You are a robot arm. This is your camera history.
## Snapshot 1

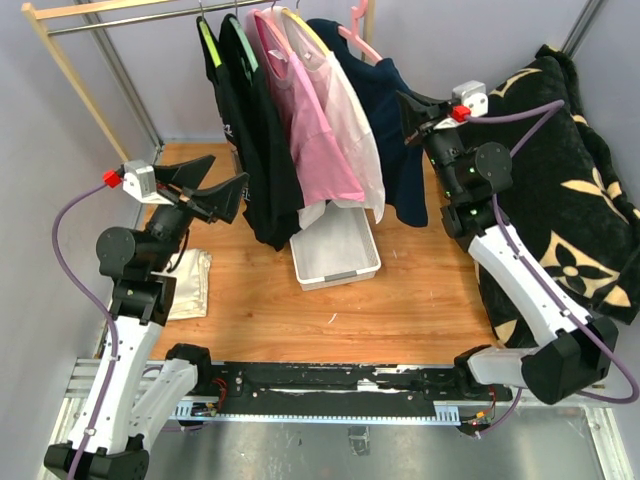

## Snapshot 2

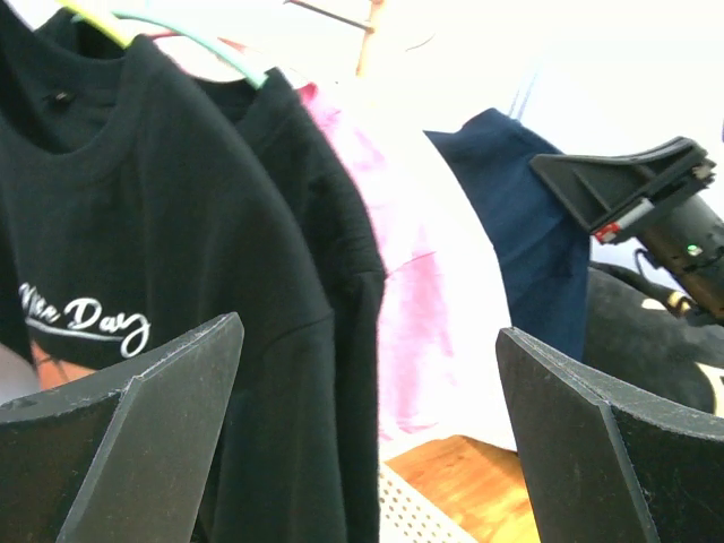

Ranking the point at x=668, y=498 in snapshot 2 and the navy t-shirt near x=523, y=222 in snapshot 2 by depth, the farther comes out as the navy t-shirt near x=523, y=222 in snapshot 2.
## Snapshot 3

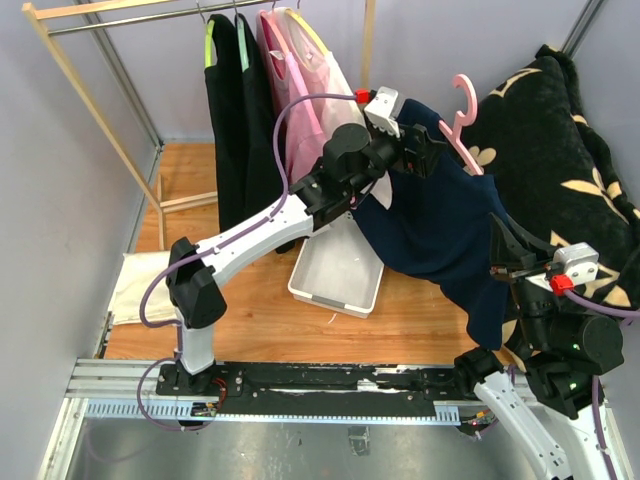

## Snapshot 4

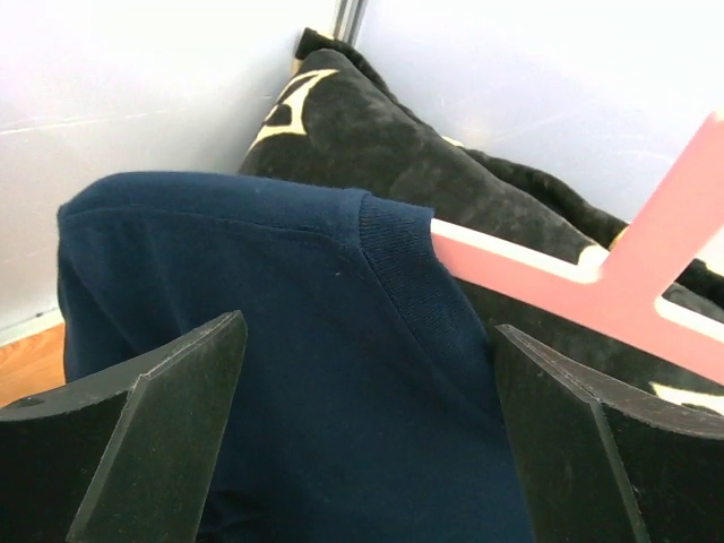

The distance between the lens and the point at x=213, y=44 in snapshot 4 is 49.7 cm.
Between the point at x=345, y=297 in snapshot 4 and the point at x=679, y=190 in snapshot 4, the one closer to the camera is the point at x=679, y=190 in snapshot 4.
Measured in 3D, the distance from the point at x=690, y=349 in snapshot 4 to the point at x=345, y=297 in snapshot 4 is 10.0 cm.
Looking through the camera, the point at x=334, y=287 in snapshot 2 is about 25.2 cm away.
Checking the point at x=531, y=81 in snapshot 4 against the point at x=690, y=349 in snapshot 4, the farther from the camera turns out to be the point at x=531, y=81 in snapshot 4.
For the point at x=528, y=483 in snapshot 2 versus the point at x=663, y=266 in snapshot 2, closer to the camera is the point at x=528, y=483 in snapshot 2.
